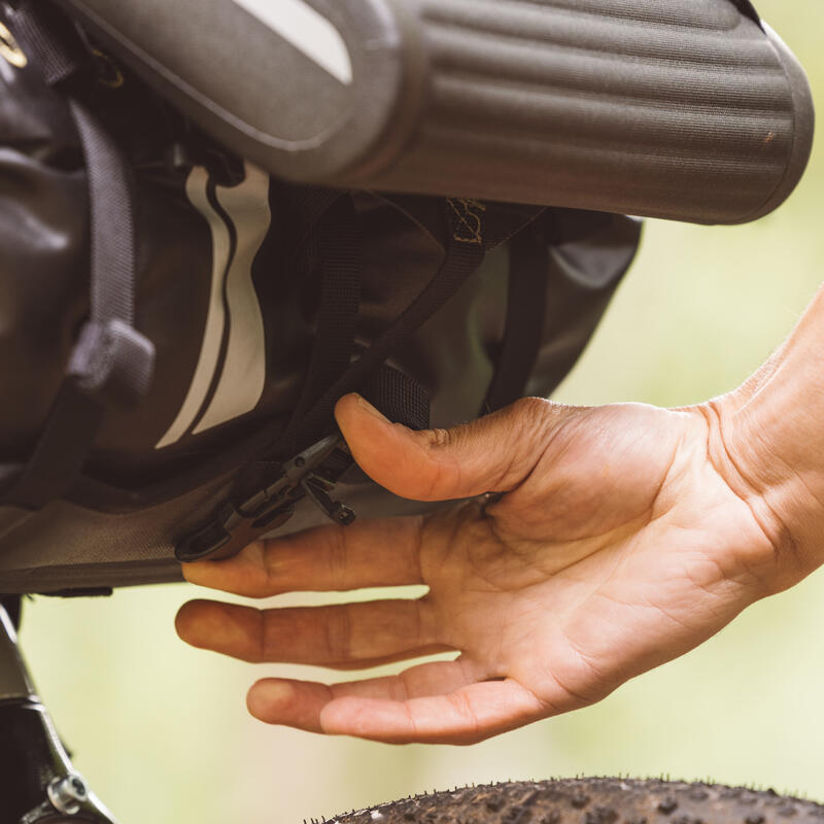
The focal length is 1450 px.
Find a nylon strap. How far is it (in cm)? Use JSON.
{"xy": [422, 307], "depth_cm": 45.2}
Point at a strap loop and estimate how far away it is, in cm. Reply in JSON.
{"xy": [112, 363], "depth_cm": 38.0}
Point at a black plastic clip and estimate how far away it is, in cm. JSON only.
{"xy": [267, 507], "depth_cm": 46.7}
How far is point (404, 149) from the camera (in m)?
0.363
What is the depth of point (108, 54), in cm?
40.9
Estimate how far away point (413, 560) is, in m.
0.552
